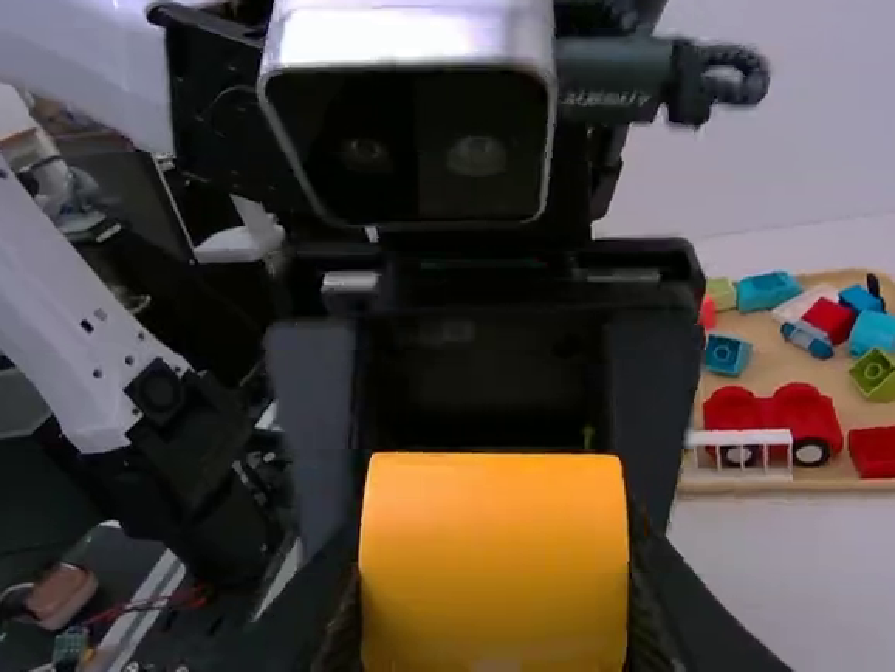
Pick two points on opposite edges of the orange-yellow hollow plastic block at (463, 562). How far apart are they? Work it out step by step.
Real size ≈ 3.1 cm
Edges: (358, 562), (627, 562)
Apparent size = 627 - 358 = 269 px
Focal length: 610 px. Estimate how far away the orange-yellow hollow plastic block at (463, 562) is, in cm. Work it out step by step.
Distance = focal length * real size / apparent size = 610 * 3.1 / 269 = 7.0 cm
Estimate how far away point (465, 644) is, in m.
0.072
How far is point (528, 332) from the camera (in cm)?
12.9
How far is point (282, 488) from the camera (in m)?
0.504
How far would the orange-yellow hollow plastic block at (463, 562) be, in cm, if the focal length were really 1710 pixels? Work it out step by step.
Distance = focal length * real size / apparent size = 1710 * 3.1 / 269 = 19.7 cm
